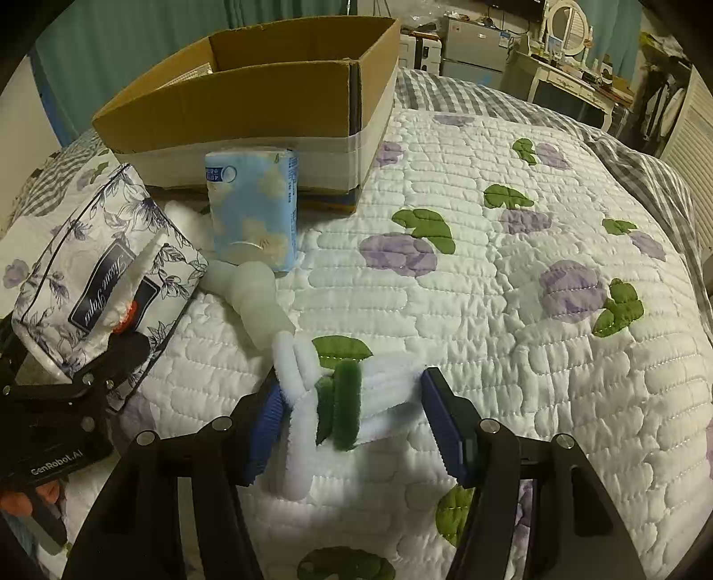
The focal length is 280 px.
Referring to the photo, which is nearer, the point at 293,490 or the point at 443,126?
the point at 293,490

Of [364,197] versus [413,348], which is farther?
[364,197]

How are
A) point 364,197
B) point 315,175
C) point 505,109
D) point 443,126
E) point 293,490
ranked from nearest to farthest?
point 293,490 → point 315,175 → point 364,197 → point 443,126 → point 505,109

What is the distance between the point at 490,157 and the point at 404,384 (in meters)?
0.235

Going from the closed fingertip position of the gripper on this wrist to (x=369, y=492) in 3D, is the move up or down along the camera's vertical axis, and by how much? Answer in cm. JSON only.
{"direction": "down", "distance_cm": 5.2}

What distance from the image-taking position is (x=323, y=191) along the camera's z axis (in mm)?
168

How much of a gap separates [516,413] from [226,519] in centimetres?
12.7

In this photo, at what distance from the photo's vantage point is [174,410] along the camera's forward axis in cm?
11.6

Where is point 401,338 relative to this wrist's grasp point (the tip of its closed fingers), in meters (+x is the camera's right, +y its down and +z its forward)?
(0.023, -0.016, 0.012)

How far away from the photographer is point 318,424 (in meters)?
0.094

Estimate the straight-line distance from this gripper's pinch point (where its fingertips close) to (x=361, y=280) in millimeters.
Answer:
58

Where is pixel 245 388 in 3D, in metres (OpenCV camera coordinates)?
(-0.055, 0.044, 0.125)

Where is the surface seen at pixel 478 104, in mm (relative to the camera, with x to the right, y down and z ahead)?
(164, -260, 270)

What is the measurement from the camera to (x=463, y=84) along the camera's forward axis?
0.317m

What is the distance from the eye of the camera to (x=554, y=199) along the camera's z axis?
192mm

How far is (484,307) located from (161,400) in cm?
19.3

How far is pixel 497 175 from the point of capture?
0.684 ft

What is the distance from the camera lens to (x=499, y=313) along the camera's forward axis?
5.62 inches

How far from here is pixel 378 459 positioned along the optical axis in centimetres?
11.2

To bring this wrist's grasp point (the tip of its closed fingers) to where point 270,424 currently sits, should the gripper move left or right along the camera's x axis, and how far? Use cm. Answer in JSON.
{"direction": "left", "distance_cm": 3.0}

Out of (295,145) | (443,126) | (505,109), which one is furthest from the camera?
(505,109)

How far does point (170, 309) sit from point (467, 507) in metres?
0.186

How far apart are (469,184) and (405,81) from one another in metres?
0.233

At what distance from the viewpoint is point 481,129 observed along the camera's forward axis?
23.7 centimetres

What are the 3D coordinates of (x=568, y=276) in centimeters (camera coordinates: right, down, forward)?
(12.5, -1.4, 12.6)

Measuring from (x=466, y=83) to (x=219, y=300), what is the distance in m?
0.487

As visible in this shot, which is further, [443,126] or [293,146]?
[443,126]
